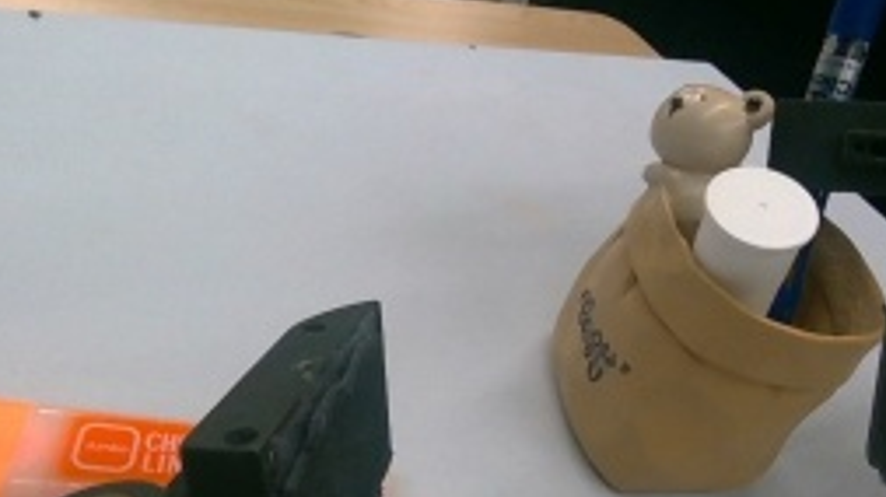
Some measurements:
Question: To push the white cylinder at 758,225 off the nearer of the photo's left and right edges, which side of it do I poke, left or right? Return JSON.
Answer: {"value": "left"}

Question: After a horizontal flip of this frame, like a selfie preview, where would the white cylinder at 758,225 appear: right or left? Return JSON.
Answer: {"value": "left"}

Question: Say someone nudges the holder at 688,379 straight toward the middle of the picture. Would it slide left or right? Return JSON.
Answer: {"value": "left"}

